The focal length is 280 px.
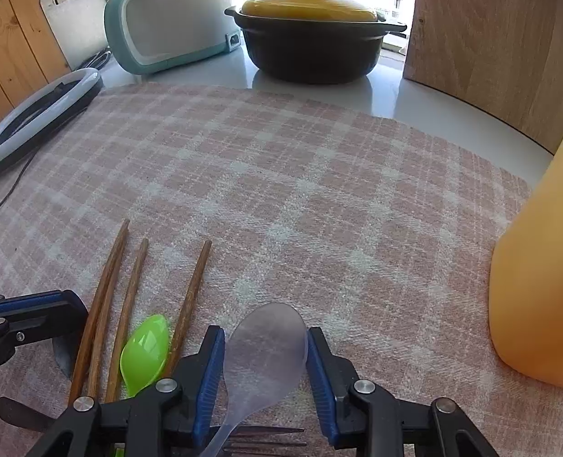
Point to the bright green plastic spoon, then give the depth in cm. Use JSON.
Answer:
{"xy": [145, 353], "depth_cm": 11.2}

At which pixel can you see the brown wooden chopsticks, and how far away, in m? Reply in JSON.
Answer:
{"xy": [104, 308], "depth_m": 0.127}

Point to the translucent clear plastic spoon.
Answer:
(266,353)

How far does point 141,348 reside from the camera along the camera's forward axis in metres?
0.11

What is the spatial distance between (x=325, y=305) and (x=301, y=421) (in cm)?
5.8

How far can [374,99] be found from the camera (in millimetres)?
251

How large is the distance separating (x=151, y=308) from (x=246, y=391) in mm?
67

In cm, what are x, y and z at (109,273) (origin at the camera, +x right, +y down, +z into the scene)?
(-10.1, 2.5, 14.1)

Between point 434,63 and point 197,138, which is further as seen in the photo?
point 434,63

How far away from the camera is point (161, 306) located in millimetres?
133

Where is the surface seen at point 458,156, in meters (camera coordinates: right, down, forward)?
(0.151, -0.066, 0.200)

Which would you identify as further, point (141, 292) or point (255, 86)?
point (255, 86)

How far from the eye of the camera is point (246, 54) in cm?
33.5

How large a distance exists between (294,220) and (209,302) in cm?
6.6

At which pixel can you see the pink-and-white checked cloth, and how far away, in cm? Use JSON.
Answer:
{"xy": [304, 199], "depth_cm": 17.1}

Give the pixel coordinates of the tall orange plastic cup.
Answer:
[559,262]

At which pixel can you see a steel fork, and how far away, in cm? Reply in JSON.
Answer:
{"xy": [268, 449], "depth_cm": 9.3}

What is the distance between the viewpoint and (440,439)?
1.89 inches

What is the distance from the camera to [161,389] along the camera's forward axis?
65 mm

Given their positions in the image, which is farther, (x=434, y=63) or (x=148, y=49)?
(x=148, y=49)

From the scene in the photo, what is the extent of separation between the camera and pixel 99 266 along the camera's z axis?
0.15m

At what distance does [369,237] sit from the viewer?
155mm

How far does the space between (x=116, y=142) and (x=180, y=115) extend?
66mm
